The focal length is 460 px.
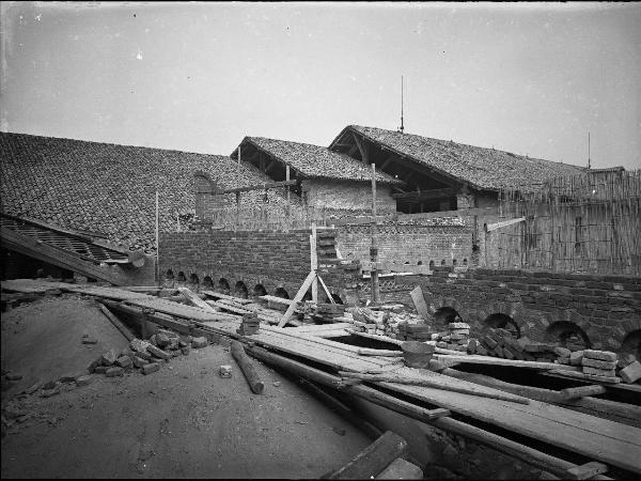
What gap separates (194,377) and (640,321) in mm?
5343

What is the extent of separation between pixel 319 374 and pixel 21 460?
9.80ft

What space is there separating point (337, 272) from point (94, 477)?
751 cm

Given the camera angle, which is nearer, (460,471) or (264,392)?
(460,471)

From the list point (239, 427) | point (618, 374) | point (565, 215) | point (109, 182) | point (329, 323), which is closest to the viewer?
point (239, 427)

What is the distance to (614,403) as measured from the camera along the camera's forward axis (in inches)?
172

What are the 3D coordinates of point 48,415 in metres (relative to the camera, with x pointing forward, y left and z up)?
(3.58, 2.14, -1.37)

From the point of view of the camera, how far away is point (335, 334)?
729 centimetres

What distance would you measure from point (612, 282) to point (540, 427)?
3.01m

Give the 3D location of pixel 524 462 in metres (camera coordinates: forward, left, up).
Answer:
(3.44, -1.54, -1.67)

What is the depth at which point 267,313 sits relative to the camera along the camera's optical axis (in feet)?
31.9

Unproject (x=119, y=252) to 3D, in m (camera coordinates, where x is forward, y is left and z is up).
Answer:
(12.65, 5.59, -0.34)

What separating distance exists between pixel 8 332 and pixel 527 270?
6.39 m

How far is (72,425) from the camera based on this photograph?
339cm

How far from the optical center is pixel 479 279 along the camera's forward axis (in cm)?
737

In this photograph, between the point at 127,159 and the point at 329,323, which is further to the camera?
the point at 127,159

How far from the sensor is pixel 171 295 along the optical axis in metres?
10.9

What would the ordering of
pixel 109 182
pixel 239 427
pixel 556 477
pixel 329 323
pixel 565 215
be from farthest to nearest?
pixel 109 182 → pixel 329 323 → pixel 565 215 → pixel 239 427 → pixel 556 477

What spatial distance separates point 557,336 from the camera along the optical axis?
6520 mm

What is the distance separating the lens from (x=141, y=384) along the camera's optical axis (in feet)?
15.3

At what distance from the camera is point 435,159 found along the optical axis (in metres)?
21.2

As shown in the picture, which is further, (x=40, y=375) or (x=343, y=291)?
(x=343, y=291)

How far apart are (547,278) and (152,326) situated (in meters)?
6.33
